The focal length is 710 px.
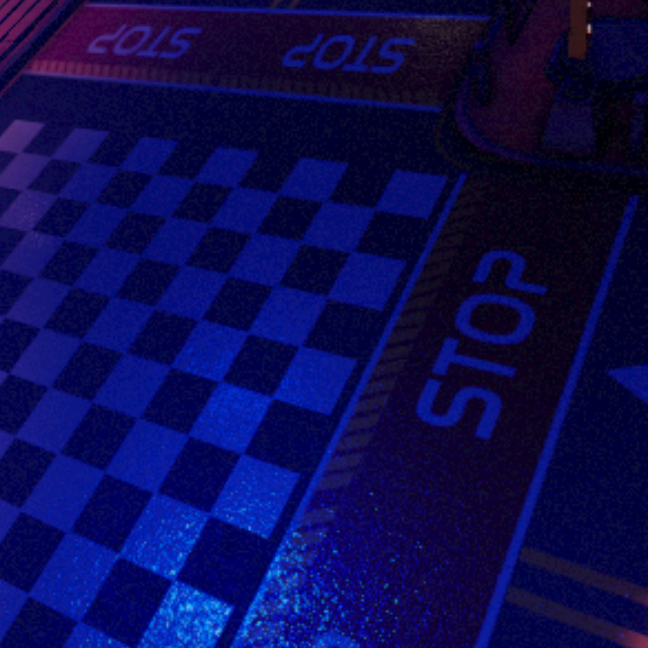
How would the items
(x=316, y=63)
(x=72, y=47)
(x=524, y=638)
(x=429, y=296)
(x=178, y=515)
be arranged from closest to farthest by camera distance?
(x=524, y=638), (x=178, y=515), (x=429, y=296), (x=316, y=63), (x=72, y=47)

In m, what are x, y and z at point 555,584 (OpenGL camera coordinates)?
(2.53, -2.85, -7.49)

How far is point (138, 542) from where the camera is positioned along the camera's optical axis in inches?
358

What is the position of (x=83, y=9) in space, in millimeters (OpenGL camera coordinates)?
(-5929, 7680, -18253)

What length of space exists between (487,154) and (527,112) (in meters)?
1.03

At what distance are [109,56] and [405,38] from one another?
22.6 ft

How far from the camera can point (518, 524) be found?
798 cm

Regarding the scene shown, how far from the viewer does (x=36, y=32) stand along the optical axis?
58.3 ft

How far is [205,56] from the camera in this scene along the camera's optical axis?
1556 cm

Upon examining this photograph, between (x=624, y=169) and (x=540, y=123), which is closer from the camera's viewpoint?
(x=624, y=169)

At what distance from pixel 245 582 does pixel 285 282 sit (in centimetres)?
466

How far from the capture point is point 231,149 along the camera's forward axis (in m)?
13.4

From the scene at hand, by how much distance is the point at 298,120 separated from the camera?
529 inches

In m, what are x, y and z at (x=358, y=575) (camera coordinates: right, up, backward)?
(0.41, -2.96, -8.10)

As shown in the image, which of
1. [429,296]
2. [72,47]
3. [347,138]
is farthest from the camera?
[72,47]

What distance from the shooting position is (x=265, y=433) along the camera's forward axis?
378 inches

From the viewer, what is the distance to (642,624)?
7.05 metres

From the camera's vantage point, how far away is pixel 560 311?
954 centimetres

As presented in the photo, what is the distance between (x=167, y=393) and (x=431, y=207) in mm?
4978

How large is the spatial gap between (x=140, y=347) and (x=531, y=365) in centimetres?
588

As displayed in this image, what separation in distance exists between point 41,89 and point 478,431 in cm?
1311

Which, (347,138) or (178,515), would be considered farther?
(347,138)
